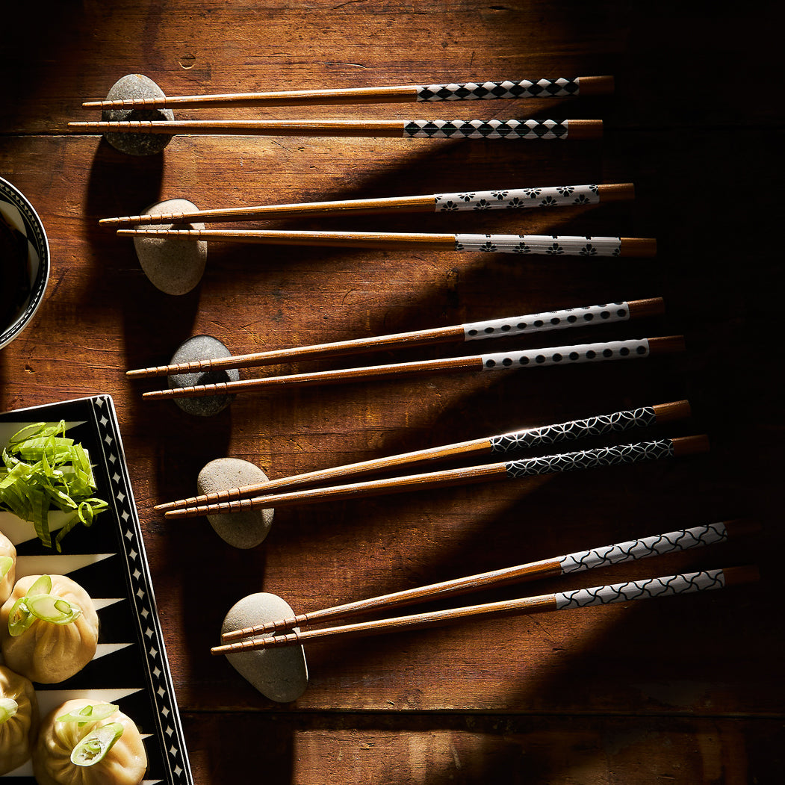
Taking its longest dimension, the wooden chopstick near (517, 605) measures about 0.223 m.
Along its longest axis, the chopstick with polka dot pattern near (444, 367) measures 0.226 m.
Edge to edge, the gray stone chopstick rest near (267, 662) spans 0.030 m.
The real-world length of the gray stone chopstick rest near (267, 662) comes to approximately 0.047 m.
